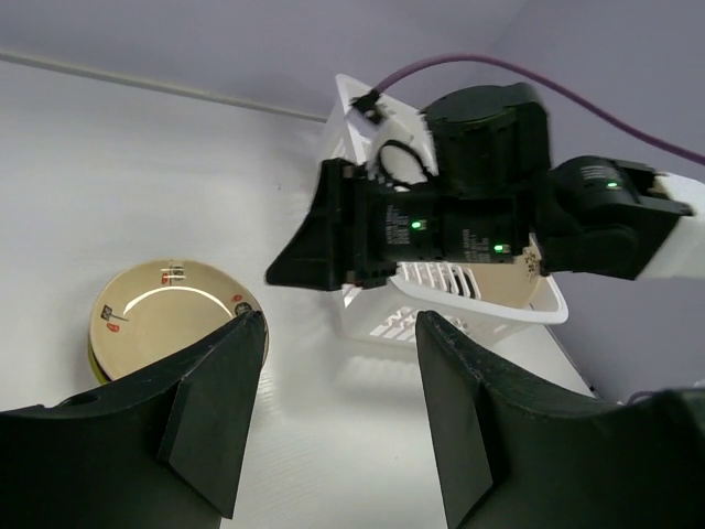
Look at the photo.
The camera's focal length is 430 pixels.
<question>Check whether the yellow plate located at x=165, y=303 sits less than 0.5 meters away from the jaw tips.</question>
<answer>yes</answer>
